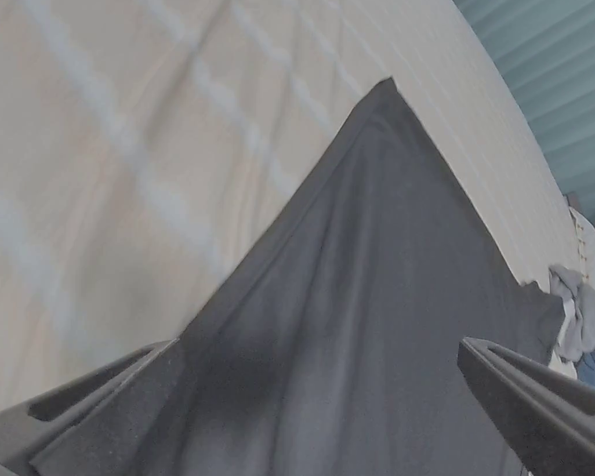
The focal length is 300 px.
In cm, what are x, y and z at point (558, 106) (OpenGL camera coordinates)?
(128.5, 61.2, -107.6)

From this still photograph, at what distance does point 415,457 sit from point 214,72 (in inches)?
13.23

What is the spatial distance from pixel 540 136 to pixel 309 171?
1681mm

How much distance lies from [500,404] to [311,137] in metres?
0.207

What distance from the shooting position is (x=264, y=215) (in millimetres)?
187

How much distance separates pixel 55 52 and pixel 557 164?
195.7cm

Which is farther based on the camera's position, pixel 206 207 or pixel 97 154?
pixel 206 207

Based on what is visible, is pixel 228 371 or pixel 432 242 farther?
pixel 432 242

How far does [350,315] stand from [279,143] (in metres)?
0.129

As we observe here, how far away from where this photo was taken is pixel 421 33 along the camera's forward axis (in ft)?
1.507

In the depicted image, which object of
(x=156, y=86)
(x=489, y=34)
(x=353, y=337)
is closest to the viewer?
(x=156, y=86)

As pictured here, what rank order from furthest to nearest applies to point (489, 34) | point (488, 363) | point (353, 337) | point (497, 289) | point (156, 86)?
point (489, 34), point (497, 289), point (353, 337), point (156, 86), point (488, 363)

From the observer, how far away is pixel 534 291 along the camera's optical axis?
1.438 feet

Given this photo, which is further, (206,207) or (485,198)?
(485,198)

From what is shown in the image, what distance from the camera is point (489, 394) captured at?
73 millimetres

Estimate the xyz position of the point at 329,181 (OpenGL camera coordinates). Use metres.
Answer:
(0.023, 0.041, -0.216)

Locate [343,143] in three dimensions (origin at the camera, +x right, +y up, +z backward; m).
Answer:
(0.037, 0.077, -0.235)

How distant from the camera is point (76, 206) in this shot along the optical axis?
0.125 m

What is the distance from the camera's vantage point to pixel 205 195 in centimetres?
16.6

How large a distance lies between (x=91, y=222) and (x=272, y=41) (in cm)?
20.1

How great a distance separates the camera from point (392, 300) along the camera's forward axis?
0.756ft

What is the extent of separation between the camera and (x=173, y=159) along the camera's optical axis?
15.9cm

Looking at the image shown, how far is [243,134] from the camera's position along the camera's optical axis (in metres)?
0.189
